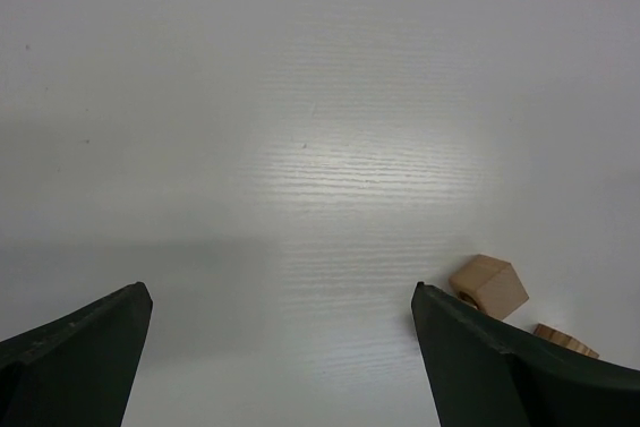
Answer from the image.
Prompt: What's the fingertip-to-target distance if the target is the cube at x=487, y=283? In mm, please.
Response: 171 mm

